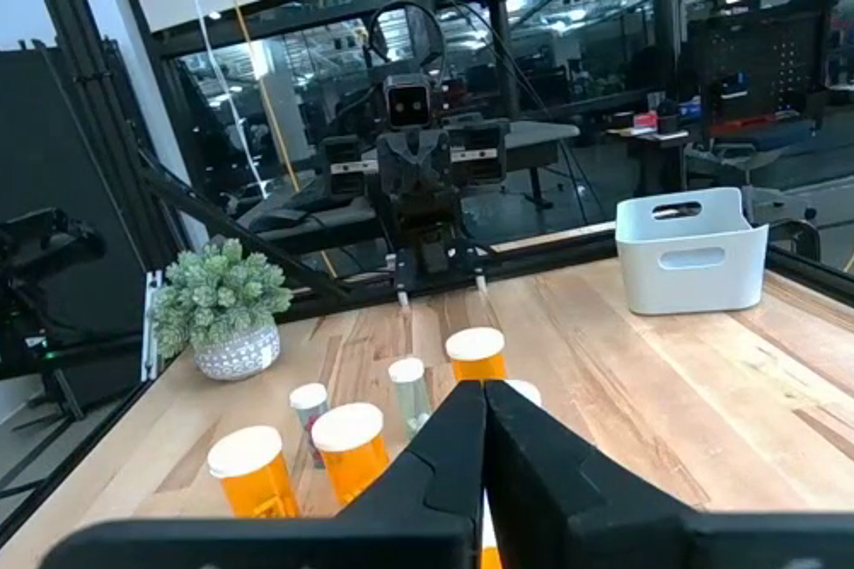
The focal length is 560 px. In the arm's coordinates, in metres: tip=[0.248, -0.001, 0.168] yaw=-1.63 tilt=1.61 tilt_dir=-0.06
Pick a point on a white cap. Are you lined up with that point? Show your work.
White cap: pixel (346, 426)
Spot straight below the gripper: below the picture
Error right in the picture ≈ -0.092 m
Error up in the picture ≈ 0.211 m
Picture right, in the arm's axes = (cos(yaw), sin(yaw)) = (cos(-1.63), sin(-1.63)) = (-0.059, -0.998)
Picture up, in the arm's axes = (-sin(yaw), cos(yaw)) = (0.998, -0.059)
Move = error right × picture right + error up × picture up = -0.092 × (-0.059, -0.998) + 0.211 × (0.998, -0.059) = (0.216, 0.079) m
Goal = tip + move = (0.248, -0.001) + (0.216, 0.079) = (0.464, 0.078) m
Distance to move = √(0.216² + 0.079²) = 0.230 m
Lined up (within 0.02 m)? 0.230 ≥ 0.02, so no
